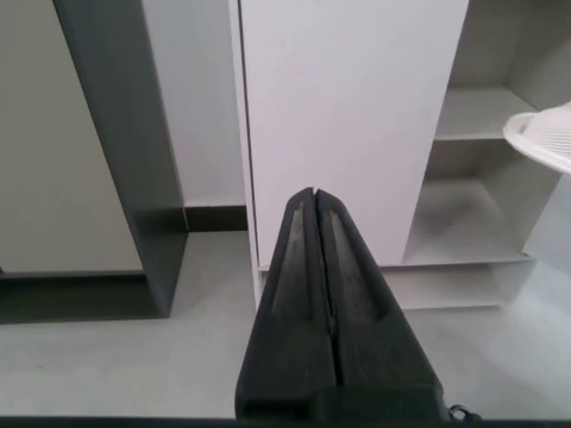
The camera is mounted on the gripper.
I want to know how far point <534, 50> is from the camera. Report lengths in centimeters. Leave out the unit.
63.9
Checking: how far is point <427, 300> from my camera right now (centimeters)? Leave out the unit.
72.4
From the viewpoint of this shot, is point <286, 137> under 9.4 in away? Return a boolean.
false
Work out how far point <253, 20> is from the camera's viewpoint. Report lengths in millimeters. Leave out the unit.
424
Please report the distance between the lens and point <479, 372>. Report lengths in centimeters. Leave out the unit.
64.6
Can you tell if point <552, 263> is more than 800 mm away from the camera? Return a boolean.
false
